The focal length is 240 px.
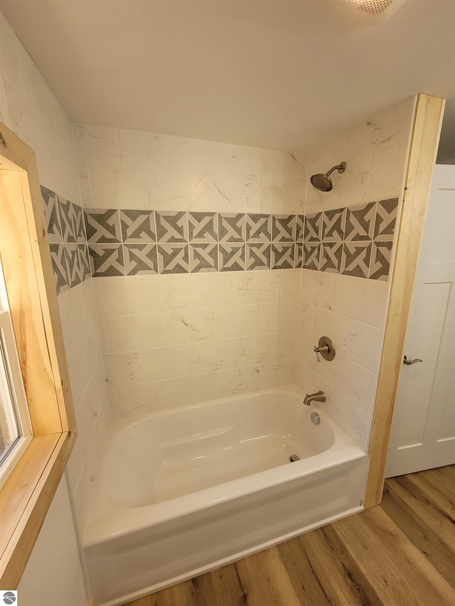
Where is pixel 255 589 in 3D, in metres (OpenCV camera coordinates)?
(0.13, 1.34, 1.12)

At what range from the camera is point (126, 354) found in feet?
5.21

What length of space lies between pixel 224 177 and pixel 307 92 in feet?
2.16

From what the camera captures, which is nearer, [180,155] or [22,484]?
[22,484]

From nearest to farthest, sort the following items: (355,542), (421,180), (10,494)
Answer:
(10,494) < (421,180) < (355,542)

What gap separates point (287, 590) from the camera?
1.12 m

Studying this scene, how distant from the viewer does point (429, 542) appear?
1285 mm

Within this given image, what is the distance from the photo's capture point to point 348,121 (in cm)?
123

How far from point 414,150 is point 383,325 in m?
0.80

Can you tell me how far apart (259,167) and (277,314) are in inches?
41.2

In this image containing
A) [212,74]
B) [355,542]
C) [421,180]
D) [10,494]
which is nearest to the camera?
[10,494]

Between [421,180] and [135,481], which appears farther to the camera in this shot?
[135,481]

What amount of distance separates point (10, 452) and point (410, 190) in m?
1.81

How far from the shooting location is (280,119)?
4.00 ft

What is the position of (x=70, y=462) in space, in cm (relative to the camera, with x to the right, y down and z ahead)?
(-60, 61, 92)

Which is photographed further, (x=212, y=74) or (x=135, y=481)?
(x=135, y=481)

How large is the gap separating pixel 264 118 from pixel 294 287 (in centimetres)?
110

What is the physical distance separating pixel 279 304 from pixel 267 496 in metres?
1.18

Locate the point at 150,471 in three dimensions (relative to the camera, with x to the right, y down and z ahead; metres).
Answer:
(-0.53, 1.15, 1.64)

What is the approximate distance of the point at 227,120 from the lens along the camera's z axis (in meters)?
1.22

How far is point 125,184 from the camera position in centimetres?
140

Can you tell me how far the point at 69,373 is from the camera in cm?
97

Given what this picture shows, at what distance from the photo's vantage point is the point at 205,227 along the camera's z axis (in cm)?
157
